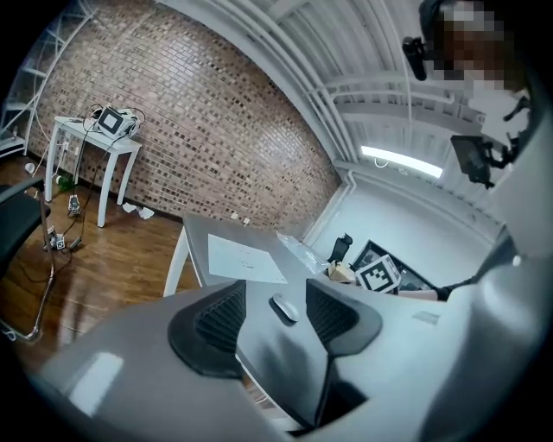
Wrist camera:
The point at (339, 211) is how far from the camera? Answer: That's 3.030 meters.
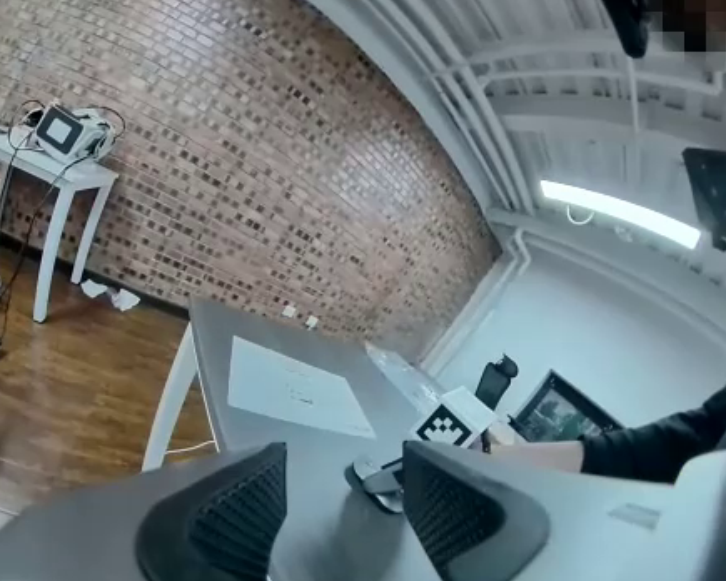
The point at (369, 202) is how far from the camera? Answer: That's 2.074 meters.
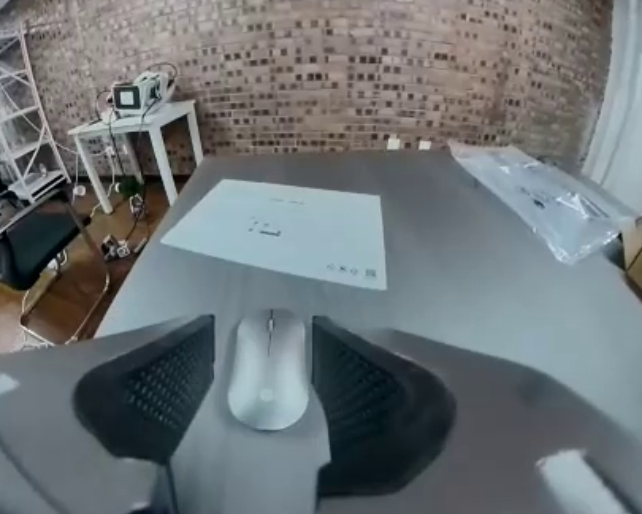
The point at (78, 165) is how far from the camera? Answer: That's 1.712 meters.
